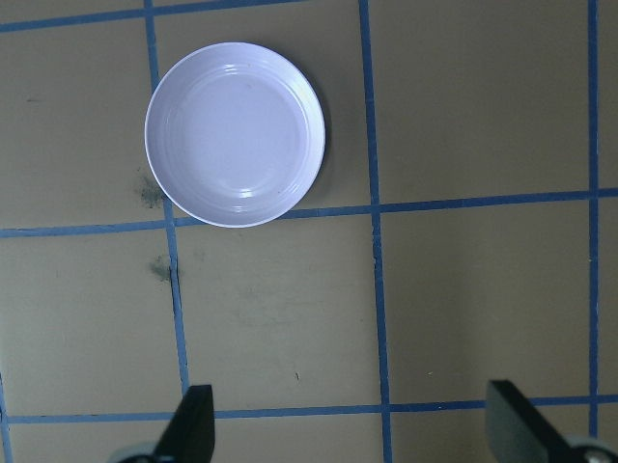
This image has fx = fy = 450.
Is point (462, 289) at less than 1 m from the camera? Yes
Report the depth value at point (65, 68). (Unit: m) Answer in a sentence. The camera is 0.513 m from point (65, 68).
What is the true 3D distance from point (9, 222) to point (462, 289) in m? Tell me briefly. Close to 0.543 m.
